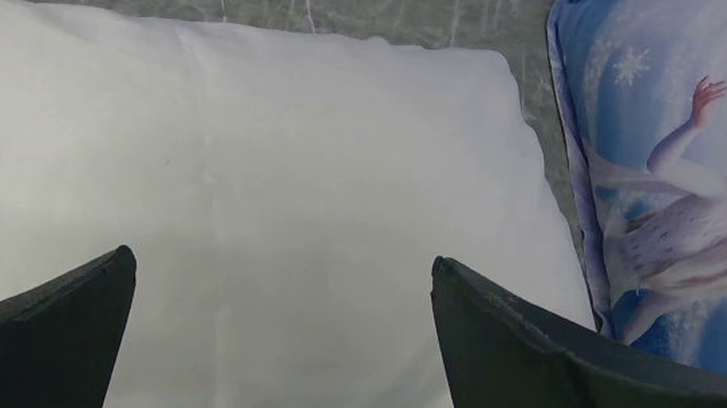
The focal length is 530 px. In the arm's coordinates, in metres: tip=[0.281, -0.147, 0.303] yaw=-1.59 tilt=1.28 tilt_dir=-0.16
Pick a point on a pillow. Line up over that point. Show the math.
Pillow: pixel (287, 179)
Spot straight below the gripper: (192, 318)
Offset right in the picture ≈ 0.040 m
Offset up in the picture ≈ 0.072 m
Picture right, in the arm's axes = (cos(yaw), sin(yaw)) = (cos(-1.59), sin(-1.59)) = (-0.019, -1.000)
Picture up, in the arm's axes = (-sin(yaw), cos(yaw)) = (1.000, -0.019)
Move = offset right * picture right + offset up * picture up = 0.040 * (-0.019, -1.000) + 0.072 * (1.000, -0.019) = (0.071, -0.041) m
Target = tip + move = (0.281, -0.147) + (0.071, -0.041) = (0.352, -0.188) m
Distance to move = sqrt(0.071^2 + (-0.041)^2) = 0.082 m
Lined up to begin with (within 0.02 m)? 0.082 >= 0.02, so no
